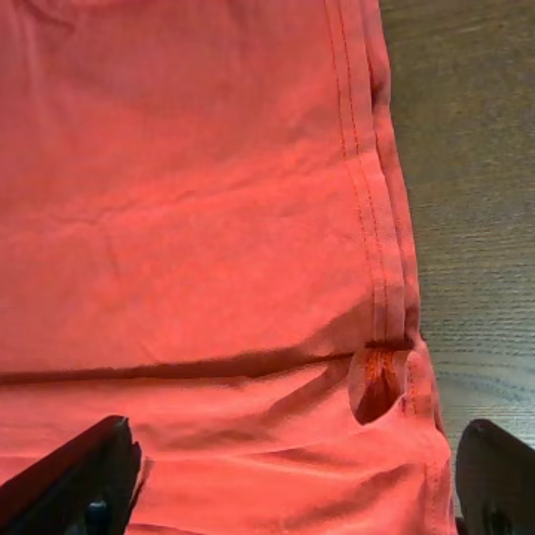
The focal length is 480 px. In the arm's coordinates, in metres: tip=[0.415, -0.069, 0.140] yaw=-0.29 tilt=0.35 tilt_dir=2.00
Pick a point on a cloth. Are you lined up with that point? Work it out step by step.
Cloth: at (119, 240)
Spot straight below the gripper: (367, 287)
Offset right in the image ~ -0.138 m
Offset up in the image ~ 0.019 m
Image right, in the arm's axes = (cos(yaw), sin(yaw)) = (cos(-0.29), sin(-0.29)) = (0.958, -0.286)
Image up, in the arm's axes = (-sin(yaw), cos(yaw)) = (0.286, 0.958)
Move = offset right * image right + offset up * image up = -0.138 * (0.958, -0.286) + 0.019 * (0.286, 0.958) = (-0.127, 0.058) m
Target = tip + move = (0.415, -0.069) + (-0.127, 0.058) = (0.288, -0.011) m
Length of the move = sqrt((-0.127)**2 + 0.058**2) = 0.140 m
Lined up (within 0.02 m)? 0.140 >= 0.02, so no
